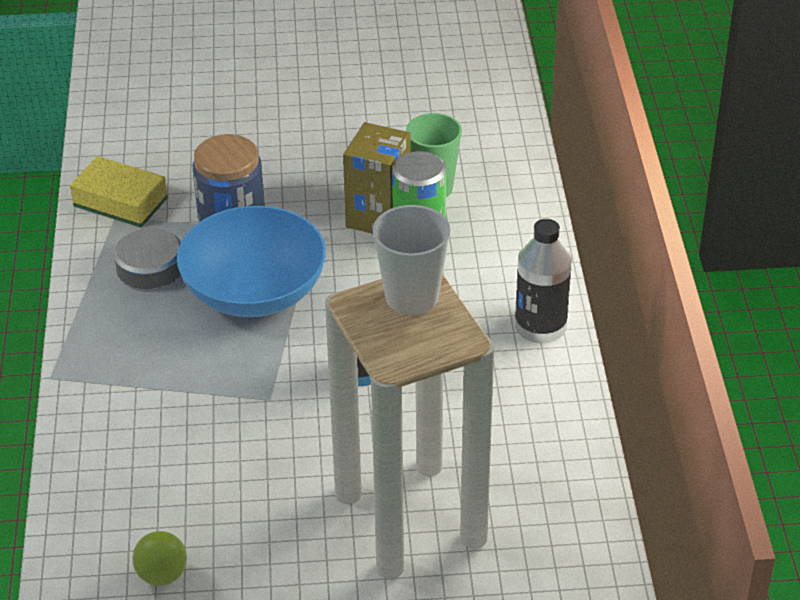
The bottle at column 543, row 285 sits 209 centimetres from the camera.
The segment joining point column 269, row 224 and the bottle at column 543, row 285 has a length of 38 centimetres.
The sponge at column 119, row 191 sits 231 centimetres from the camera.
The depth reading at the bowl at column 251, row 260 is 225 centimetres.
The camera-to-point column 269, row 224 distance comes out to 226 centimetres.
